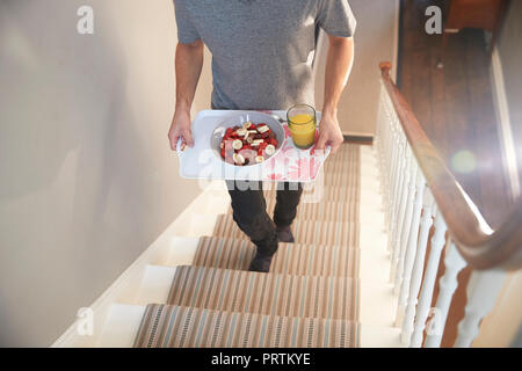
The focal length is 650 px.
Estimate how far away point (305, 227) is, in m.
2.618
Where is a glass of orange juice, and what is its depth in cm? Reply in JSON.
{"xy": [302, 125], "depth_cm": 180.1}
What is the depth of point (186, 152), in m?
1.870
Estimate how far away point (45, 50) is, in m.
1.740
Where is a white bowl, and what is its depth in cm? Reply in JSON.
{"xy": [239, 123], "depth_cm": 193.0}
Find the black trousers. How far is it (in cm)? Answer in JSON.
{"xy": [258, 211], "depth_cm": 208.9}
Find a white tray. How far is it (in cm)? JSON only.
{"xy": [261, 172], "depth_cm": 178.4}
